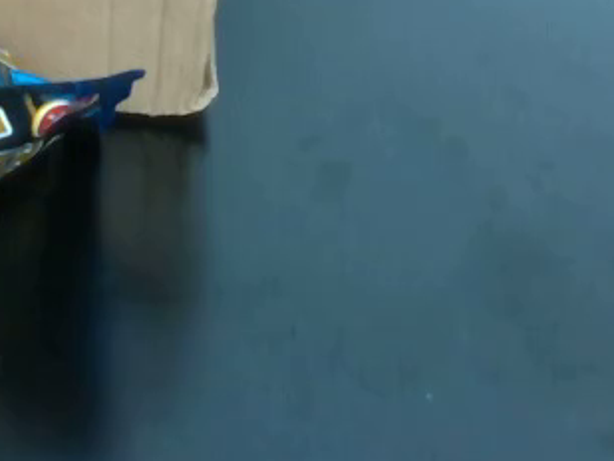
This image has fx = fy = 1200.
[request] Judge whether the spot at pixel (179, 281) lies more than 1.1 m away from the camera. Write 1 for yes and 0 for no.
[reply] 0
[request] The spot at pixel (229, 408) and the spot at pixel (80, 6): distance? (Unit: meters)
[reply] About 0.163 m.
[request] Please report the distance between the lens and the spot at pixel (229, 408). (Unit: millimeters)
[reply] About 395 mm.
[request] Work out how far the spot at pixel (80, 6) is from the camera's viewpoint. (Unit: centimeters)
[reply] About 44.8 cm.
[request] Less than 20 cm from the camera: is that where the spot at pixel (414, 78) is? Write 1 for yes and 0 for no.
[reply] 0
